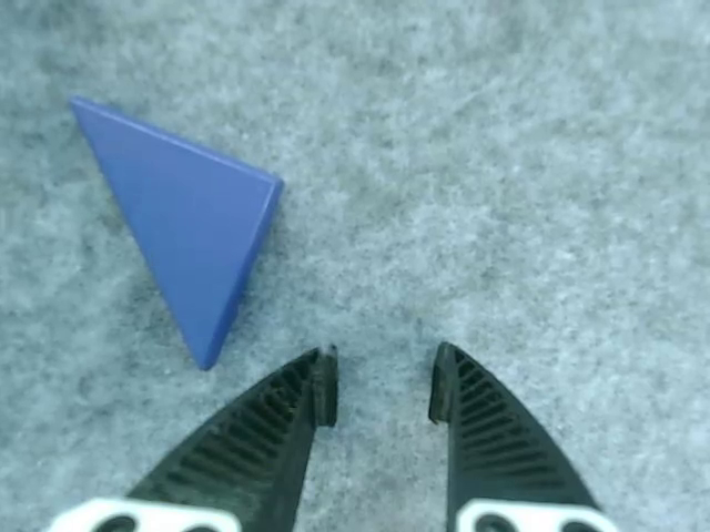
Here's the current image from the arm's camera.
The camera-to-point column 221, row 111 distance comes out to 0.113 metres.
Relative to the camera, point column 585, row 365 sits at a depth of 0.119 metres.
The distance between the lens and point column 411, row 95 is 0.113 metres.
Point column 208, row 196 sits 0.106 metres from the camera.
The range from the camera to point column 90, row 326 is 0.117 metres.
